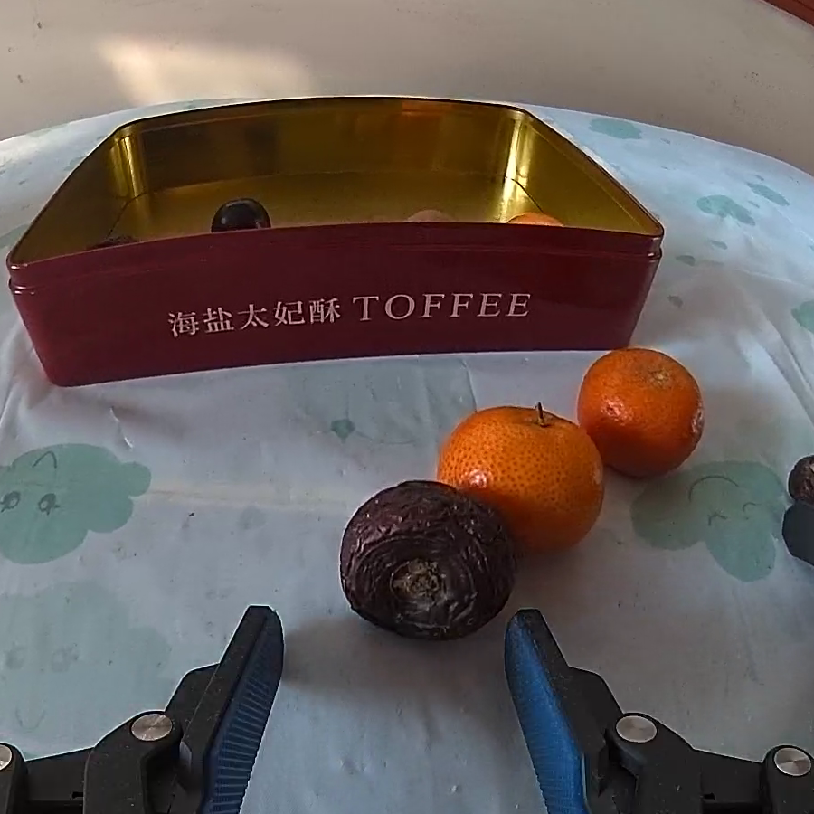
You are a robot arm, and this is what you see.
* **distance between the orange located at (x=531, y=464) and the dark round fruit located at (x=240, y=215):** 17.7 cm
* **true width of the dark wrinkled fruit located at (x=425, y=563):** 3.7 cm
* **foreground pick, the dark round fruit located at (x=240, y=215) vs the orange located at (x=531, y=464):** the orange
